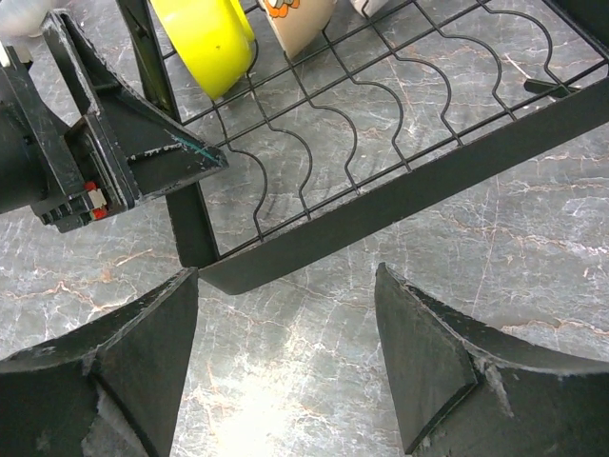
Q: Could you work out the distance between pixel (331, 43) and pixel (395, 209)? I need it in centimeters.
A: 15.9 centimeters
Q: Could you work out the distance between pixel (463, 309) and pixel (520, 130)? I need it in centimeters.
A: 10.6 centimeters
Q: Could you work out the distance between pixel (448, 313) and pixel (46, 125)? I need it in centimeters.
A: 20.4 centimeters
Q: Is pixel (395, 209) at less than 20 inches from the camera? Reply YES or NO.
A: YES
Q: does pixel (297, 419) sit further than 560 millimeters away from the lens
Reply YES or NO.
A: NO
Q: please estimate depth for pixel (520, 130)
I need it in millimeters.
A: 229 millimeters
